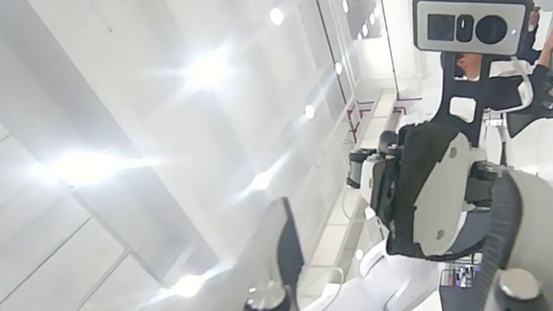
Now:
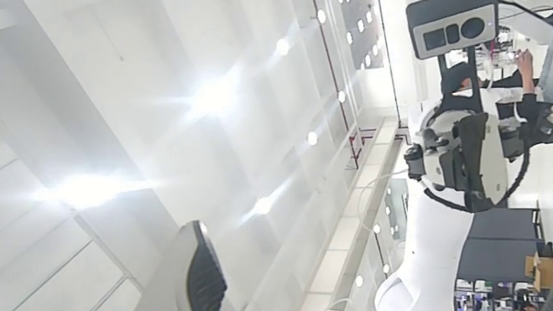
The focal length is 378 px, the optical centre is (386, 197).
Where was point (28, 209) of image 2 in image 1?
[25, 185]
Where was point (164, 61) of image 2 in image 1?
[154, 32]
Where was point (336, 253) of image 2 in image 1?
[336, 227]
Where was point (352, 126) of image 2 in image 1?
[350, 98]
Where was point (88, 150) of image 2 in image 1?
[81, 126]
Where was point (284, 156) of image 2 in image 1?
[281, 130]
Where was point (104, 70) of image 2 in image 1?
[92, 43]
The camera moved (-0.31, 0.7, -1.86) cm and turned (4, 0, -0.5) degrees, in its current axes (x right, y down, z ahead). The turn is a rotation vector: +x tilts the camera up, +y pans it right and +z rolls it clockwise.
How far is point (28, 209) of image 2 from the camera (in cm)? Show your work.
In image 1: (25, 185)
Lens distortion: small
With the camera's turn undone = (25, 185) rotated by (-4, 0, 0.5) degrees = (25, 208)
Disparity in x = 25 − 28 = -3 px, too small to triangulate
Estimated depth ≈ 280.5 cm
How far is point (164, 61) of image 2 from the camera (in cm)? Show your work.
In image 1: (154, 32)
Lens distortion: small
With the camera's turn undone = (154, 32) rotated by (-4, 0, 0.5) degrees = (162, 61)
Disparity in x = 162 − 164 = -2 px, too small to triangulate
Estimated depth ≈ 356.4 cm
